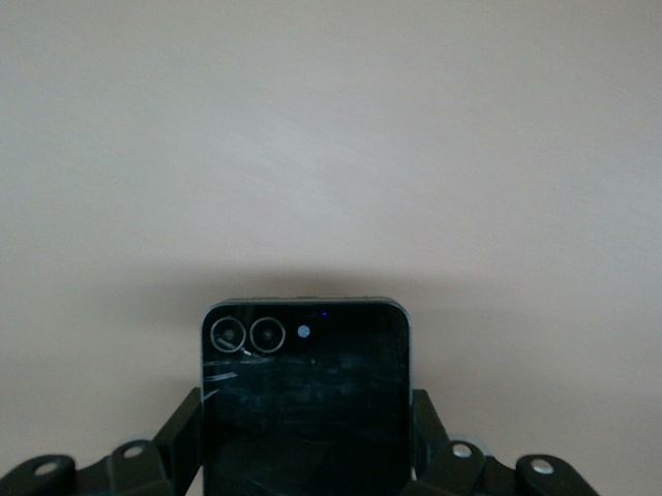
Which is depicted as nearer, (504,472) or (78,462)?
(504,472)

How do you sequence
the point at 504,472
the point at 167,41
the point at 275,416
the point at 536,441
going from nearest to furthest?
the point at 504,472
the point at 275,416
the point at 167,41
the point at 536,441

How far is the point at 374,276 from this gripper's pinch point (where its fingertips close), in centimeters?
7.4

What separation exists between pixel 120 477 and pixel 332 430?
0.07 m

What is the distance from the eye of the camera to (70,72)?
0.20 m

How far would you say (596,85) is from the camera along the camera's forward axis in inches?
8.26

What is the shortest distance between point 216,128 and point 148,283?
0.09 m

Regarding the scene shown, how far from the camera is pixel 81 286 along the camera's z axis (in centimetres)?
20.2

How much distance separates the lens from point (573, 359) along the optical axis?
0.22 metres

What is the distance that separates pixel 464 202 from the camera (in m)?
0.21

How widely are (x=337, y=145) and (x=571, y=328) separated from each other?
6.32 inches

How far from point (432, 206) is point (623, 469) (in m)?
0.18

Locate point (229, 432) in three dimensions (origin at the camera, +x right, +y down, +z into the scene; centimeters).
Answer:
(-3.7, 6.3, 13.9)

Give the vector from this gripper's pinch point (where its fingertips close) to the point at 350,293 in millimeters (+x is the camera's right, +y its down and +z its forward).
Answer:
(19, -41, 45)

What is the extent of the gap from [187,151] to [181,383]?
0.12 metres

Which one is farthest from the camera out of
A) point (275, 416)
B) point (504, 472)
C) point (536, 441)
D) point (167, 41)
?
point (536, 441)

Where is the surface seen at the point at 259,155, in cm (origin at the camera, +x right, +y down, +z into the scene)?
(-3.8, -4.9, 20.3)

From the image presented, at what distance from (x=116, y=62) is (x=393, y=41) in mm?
138

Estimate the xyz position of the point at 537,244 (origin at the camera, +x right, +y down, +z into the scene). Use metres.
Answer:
(0.109, -0.004, 0.214)

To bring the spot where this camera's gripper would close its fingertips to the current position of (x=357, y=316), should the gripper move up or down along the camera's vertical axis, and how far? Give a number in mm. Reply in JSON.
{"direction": "up", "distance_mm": 40}

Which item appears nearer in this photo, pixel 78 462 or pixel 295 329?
pixel 295 329

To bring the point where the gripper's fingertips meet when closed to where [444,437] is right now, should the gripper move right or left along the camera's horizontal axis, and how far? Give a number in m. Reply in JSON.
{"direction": "right", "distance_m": 0.043}

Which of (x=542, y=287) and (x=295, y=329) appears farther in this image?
(x=542, y=287)

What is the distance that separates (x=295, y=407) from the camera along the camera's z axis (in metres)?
0.14

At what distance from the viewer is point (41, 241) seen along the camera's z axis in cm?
19.9

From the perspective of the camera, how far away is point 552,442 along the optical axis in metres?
0.22

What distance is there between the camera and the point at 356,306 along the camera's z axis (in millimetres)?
140
